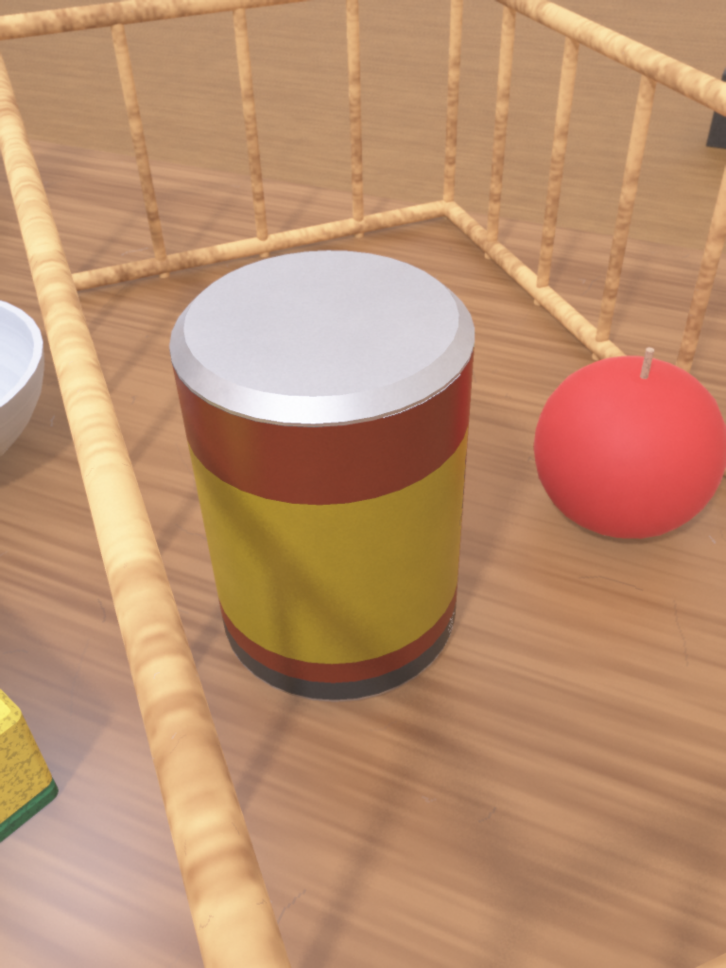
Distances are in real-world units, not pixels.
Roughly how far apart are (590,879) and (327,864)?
0.216 feet

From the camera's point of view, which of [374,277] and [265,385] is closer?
[265,385]

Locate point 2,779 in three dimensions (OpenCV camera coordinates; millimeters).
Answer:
(-90, 73, 222)

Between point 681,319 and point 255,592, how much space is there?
27.2cm

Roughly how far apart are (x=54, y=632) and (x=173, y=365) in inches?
4.71

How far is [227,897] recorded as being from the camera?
0.097 meters

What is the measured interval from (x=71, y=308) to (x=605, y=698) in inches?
7.14

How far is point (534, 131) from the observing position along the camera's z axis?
2.835 metres

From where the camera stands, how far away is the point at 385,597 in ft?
0.764

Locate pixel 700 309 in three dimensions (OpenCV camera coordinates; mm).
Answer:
(121, -62, 321)

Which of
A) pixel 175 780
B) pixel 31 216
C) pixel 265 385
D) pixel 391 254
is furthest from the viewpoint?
pixel 391 254

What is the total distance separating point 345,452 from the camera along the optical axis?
0.645ft

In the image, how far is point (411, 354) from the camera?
20.2 centimetres

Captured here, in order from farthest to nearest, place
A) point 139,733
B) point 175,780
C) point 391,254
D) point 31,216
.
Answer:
point 391,254 > point 139,733 > point 31,216 > point 175,780

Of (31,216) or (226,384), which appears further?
(31,216)

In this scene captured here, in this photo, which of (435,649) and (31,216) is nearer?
(31,216)

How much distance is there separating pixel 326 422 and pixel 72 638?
5.50 inches

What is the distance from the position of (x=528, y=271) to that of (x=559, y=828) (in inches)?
10.93

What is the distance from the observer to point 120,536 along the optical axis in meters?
0.138

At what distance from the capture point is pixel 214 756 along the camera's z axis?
0.111 m

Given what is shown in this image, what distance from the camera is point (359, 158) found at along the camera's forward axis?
0.455m

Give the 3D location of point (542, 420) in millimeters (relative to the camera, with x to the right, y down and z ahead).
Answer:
(60, -21, 299)

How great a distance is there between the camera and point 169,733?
112mm
